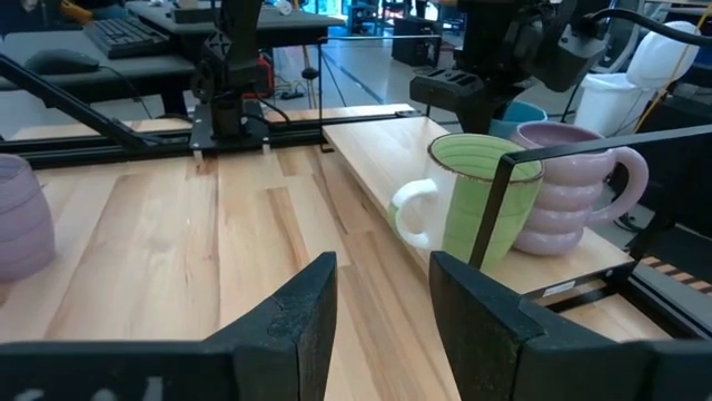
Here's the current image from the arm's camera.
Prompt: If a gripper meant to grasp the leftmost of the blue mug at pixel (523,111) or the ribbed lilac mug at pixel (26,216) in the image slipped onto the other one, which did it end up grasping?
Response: The blue mug

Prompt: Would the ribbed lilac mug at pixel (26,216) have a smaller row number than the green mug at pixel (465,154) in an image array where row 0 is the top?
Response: No

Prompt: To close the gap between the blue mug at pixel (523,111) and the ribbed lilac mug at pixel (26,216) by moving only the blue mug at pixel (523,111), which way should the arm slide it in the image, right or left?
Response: Left

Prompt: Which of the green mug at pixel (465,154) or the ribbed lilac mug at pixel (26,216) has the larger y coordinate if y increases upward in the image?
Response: The green mug

